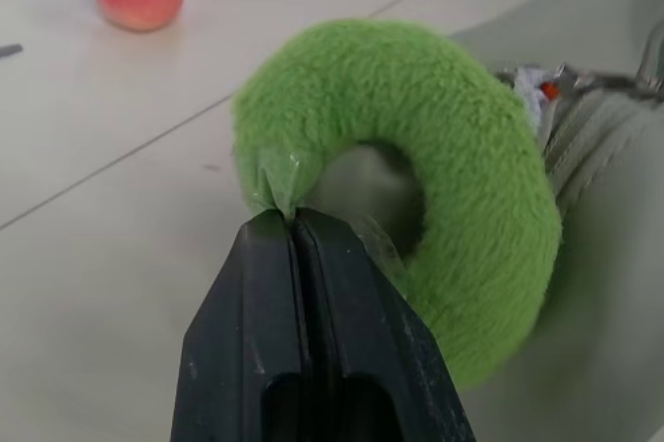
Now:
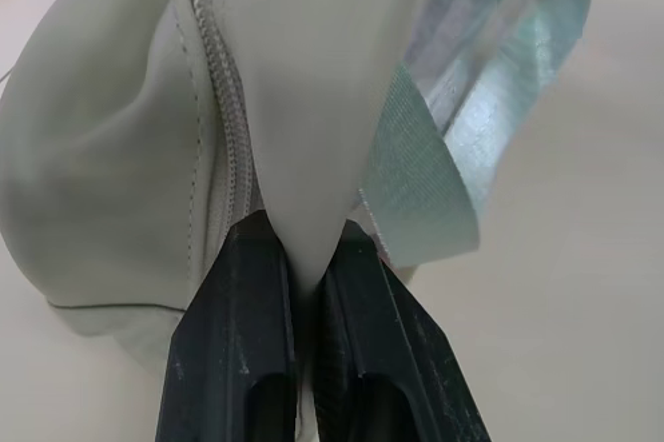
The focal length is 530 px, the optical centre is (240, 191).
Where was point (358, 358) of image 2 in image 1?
on the gripper
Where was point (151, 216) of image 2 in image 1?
hidden
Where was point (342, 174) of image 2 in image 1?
moved
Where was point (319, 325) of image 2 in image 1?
on the gripper
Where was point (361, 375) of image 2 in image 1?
on the gripper
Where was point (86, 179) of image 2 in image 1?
hidden
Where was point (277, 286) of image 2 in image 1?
on the gripper
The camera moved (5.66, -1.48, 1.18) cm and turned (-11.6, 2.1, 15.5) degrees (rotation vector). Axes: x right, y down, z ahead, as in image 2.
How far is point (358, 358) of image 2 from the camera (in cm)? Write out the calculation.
Same point in image 1: it moves with the camera, so can't triangulate
Depth by eye ≈ 6.2 cm
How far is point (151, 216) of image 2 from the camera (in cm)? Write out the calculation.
Same point in image 1: hidden, so can't triangulate
Depth by eye ≈ 11.3 cm
